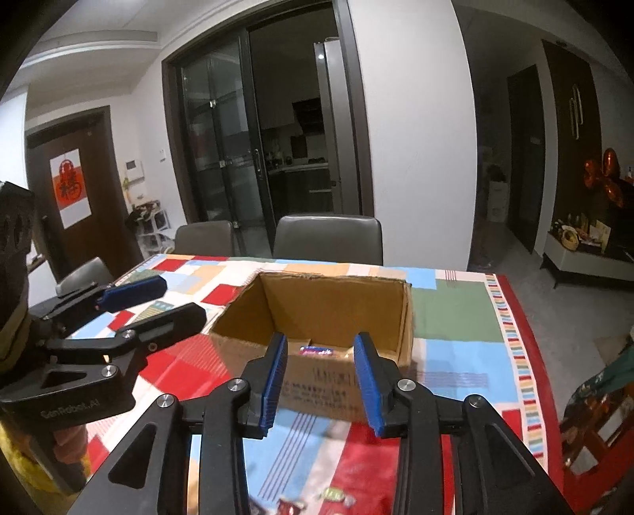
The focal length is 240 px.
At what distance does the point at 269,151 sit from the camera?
11.530 ft

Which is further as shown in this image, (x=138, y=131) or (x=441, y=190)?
(x=138, y=131)

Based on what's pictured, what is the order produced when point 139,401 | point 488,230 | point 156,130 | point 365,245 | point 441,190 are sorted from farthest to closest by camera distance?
point 488,230
point 156,130
point 441,190
point 365,245
point 139,401

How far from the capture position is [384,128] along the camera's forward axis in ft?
3.544

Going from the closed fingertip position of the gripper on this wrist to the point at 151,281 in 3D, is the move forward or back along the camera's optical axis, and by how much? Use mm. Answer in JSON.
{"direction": "forward", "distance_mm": 23}

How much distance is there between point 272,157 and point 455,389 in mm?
3962

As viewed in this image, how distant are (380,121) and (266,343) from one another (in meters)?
1.197

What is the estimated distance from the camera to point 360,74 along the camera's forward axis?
952mm

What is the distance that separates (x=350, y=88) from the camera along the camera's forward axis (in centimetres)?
101.6

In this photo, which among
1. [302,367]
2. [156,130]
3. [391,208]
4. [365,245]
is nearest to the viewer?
[302,367]

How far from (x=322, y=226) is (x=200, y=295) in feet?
1.406

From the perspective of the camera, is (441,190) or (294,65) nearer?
(441,190)

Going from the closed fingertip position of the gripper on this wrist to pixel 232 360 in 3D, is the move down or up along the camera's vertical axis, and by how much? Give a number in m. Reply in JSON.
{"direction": "down", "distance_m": 0.072}

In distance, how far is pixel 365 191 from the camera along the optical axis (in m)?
1.306

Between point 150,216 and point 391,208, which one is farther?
point 150,216

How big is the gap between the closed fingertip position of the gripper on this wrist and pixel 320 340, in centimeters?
29.9

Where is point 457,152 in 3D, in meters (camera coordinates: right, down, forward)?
(0.711, -0.624, 1.007)

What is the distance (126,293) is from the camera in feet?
0.445

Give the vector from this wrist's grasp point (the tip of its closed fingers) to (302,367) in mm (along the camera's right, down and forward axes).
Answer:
(-19, 60, 107)

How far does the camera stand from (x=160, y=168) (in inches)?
65.25

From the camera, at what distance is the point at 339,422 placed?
11.55 inches

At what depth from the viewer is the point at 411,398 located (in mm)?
71

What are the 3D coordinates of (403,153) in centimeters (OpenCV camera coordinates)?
(43.7, -62.7, 111.7)

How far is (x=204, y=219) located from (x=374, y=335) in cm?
199.8

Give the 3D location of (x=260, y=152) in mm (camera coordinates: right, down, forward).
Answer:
(-400, -809, 1470)

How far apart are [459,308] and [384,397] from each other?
0.478 metres

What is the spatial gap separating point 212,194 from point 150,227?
27.05 inches
